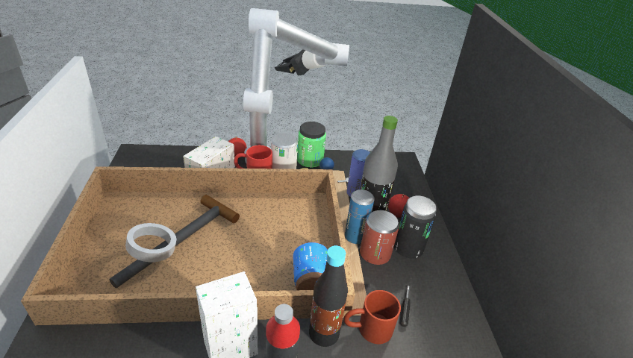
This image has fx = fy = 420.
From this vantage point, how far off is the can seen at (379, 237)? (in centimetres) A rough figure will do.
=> about 91 cm
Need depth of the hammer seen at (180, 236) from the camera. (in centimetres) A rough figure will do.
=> about 96 cm
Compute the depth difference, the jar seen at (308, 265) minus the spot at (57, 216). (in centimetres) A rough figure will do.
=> about -15 cm
